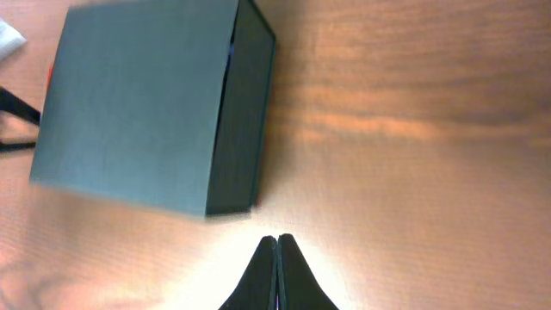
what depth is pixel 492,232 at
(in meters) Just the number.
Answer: 0.208
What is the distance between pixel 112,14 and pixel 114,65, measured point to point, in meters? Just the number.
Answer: 0.052
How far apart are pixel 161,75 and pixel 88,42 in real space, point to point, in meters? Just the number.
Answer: 0.102
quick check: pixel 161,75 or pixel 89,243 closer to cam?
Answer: pixel 161,75
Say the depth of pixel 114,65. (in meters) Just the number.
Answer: 0.246
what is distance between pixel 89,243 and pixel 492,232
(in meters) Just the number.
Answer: 0.417
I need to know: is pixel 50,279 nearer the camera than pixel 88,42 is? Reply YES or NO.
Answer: NO
